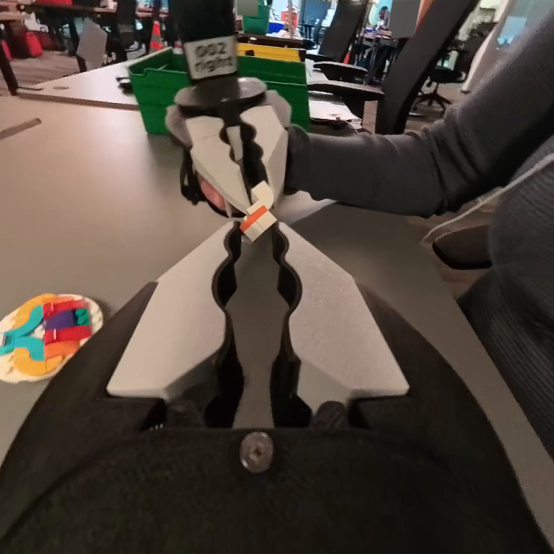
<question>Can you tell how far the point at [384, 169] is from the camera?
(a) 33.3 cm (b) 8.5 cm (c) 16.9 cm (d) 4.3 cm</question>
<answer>a</answer>
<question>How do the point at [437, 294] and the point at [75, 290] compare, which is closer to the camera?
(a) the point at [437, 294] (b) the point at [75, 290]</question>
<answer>b</answer>
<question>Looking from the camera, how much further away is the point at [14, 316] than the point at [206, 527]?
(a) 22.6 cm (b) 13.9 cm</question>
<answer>b</answer>
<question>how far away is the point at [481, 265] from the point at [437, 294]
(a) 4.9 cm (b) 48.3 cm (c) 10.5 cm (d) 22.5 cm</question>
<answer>d</answer>
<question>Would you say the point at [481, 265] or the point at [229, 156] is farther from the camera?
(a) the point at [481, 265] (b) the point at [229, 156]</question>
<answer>a</answer>
